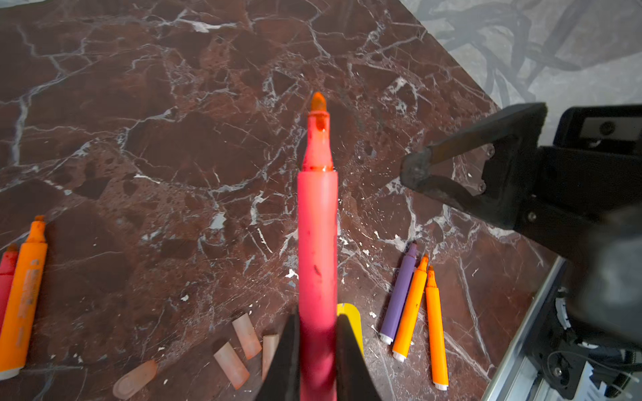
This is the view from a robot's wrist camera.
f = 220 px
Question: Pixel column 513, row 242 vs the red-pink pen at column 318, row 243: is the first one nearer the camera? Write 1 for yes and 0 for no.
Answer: 0

